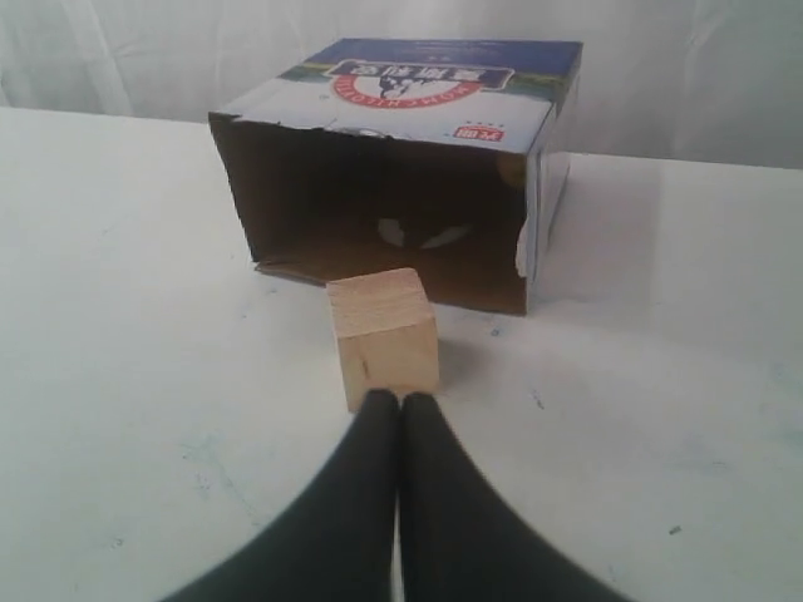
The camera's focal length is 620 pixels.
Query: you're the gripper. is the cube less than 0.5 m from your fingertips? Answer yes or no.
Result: Yes
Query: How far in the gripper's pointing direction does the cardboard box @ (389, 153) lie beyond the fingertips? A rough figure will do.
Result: 0.32 m
